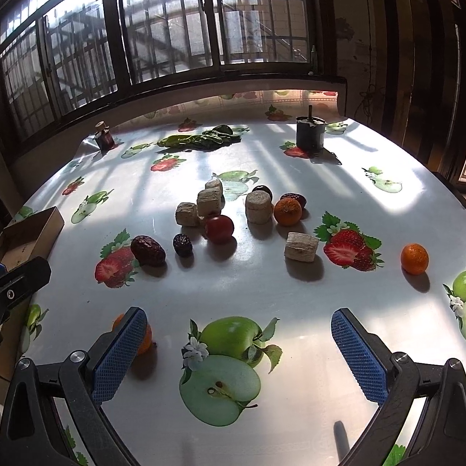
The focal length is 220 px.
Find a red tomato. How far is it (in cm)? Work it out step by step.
Location: (218, 226)
Endpoints: (218, 215), (221, 243)
Span in the image = sqrt((221 - 218)**2 + (243 - 215)**2) = 28 px
Actual span ~ 2.9 cm
Distance = focal length * actual span / span in the image = 220 * 2.9 / 28 = 22.8 cm
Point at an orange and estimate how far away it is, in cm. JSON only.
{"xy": [415, 256], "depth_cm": 17.0}
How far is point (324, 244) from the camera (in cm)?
22.6
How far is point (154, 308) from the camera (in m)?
0.19
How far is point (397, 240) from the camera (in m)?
0.22
